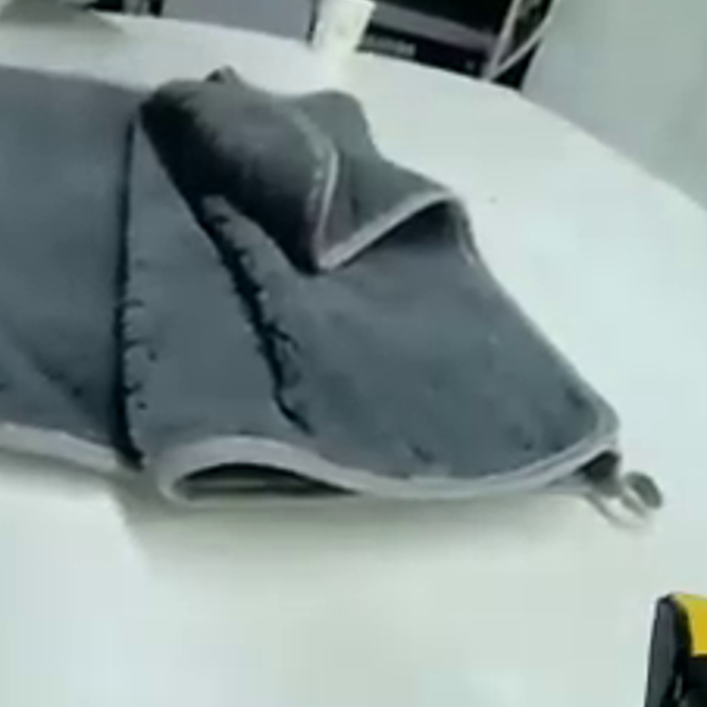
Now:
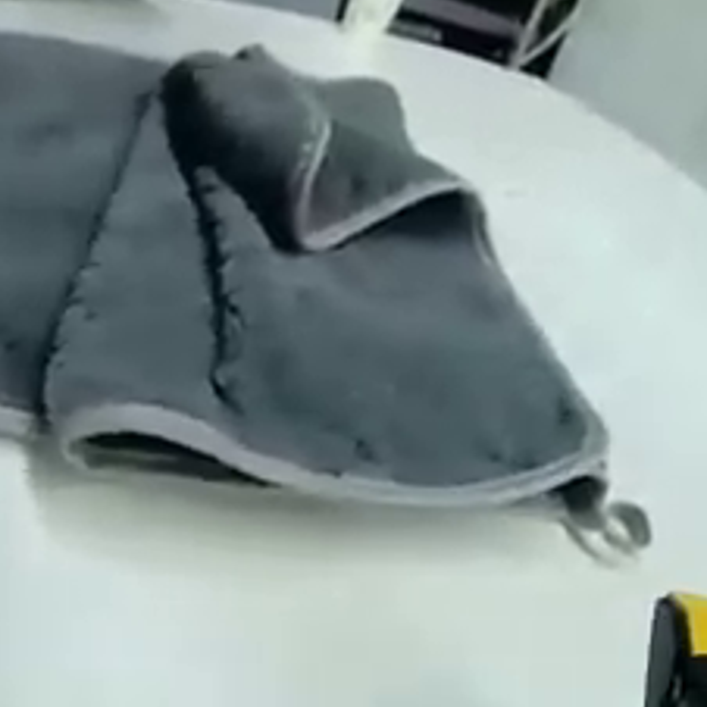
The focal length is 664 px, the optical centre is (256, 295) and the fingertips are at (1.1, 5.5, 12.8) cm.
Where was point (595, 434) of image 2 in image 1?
[606, 416]
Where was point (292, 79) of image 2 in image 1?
[276, 102]
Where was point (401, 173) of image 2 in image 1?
[391, 188]
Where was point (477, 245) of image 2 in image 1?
[461, 249]
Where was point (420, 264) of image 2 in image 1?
[417, 272]
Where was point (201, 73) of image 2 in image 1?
[189, 101]
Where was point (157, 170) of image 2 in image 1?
[161, 200]
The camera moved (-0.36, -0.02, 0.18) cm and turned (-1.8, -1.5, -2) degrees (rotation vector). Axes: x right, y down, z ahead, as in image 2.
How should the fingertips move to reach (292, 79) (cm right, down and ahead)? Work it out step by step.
Match in image 1: (276, 102)
Lens distortion: small
Without the rotation = (276, 102) rotated by (1.8, 1.5, 2) degrees = (301, 80)
Disparity in x = 301 - 292 = 9 px, too small to triangulate
Estimated depth ≈ 29.7 cm
Right of the camera ≈ 1.7 cm
Down from the camera ≈ -10.1 cm
From the fingertips = (right, down, depth) - fingertips = (1.7, -10.1, 29.7) - (1.1, 5.5, 12.8) = (0.6, -15.6, 16.9) cm
Would the fingertips close on that exact spot? no
